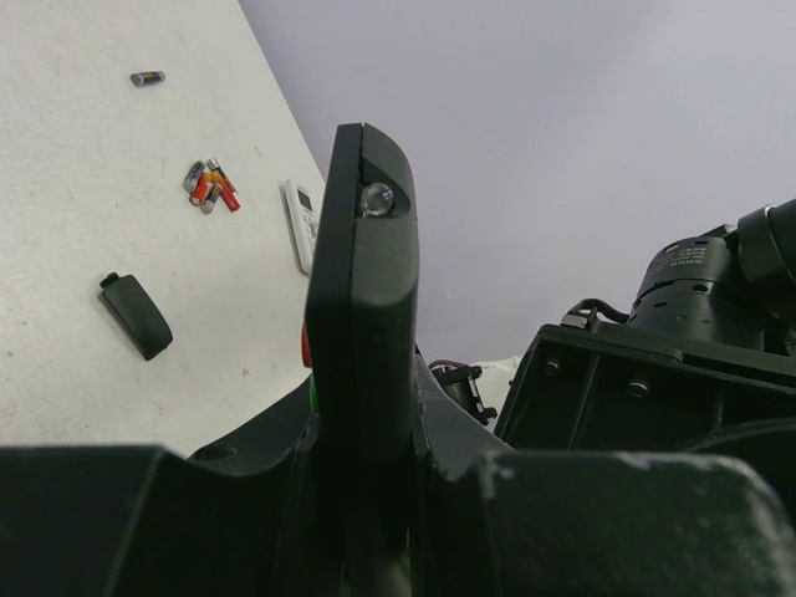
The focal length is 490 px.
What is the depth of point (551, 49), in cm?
70.4
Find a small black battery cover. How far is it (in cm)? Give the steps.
Pixel: (122, 295)
Endpoints: (109, 274), (162, 348)
Span in the image = sqrt((162 - 109)^2 + (348 - 274)^2) = 91 px
True span ≈ 5.9 cm
Depth = focal length * true span / span in the image = 490 * 5.9 / 91 = 31.8 cm
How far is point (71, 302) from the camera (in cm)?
29.4
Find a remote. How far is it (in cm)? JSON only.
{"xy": [300, 205], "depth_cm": 60.9}
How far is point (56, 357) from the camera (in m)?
0.272
